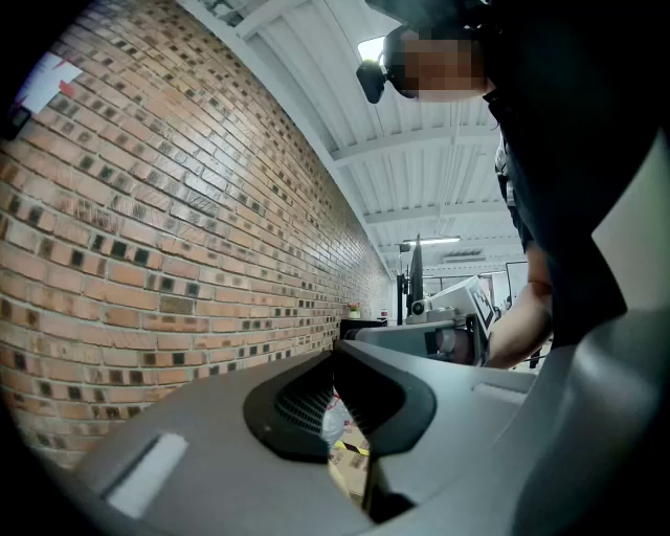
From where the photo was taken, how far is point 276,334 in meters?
0.792

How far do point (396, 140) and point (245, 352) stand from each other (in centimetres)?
231.9

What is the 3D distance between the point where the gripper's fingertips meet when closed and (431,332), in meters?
0.078

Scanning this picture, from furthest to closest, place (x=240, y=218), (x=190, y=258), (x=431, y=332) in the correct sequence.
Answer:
(x=240, y=218) > (x=190, y=258) > (x=431, y=332)

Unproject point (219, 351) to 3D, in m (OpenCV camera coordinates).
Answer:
(-0.453, 0.334, 0.492)

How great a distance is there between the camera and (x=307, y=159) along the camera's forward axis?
116.9cm

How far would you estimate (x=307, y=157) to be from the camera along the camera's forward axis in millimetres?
1172

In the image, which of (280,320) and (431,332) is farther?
(280,320)

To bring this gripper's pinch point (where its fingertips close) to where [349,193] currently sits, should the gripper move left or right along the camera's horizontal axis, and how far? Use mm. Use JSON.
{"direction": "right", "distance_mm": 179}

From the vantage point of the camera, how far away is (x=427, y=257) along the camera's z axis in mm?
4526

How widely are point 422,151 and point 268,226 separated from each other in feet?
7.058

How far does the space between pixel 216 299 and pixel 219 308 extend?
3.5cm

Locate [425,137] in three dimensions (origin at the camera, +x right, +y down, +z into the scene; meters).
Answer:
(1.010, -1.440, 1.333)

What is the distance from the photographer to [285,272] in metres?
0.900

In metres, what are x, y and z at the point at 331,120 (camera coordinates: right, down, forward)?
(-0.043, -1.615, 1.387)

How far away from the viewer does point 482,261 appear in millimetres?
4184

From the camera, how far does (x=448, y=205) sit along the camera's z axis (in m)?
2.693

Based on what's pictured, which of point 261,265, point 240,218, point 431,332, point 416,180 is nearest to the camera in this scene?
point 431,332

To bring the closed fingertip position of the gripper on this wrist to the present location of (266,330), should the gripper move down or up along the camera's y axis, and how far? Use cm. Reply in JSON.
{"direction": "down", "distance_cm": 27.4}

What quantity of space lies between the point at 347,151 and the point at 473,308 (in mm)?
2175

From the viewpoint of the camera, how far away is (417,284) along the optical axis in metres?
1.054

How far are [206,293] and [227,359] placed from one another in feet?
0.937

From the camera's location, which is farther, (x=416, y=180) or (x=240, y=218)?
(x=416, y=180)

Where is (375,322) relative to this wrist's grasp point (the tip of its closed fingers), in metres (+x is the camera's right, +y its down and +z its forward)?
(0.385, 0.507, 1.364)

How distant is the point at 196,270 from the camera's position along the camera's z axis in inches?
17.86

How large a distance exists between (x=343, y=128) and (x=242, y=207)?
5.442 feet

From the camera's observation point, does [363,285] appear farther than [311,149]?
Yes
